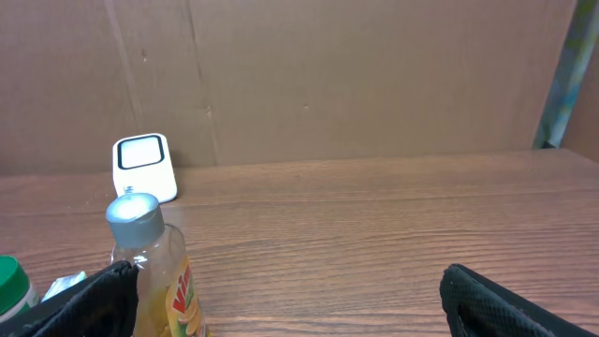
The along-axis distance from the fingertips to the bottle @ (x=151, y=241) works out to 80mm.
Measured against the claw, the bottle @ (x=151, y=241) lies left.
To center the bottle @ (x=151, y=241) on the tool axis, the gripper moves 92mm left and 50mm down.
